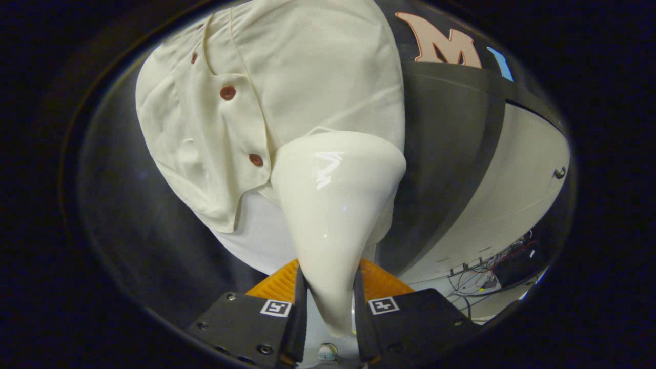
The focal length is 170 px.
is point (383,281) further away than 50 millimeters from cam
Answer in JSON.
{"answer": true}
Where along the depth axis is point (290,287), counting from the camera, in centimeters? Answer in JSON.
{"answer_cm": 9}
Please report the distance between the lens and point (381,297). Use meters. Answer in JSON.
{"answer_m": 0.07}
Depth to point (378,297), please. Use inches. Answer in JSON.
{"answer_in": 3}
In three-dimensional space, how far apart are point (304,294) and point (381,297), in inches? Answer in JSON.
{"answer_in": 2}
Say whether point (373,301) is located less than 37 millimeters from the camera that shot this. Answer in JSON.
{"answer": false}
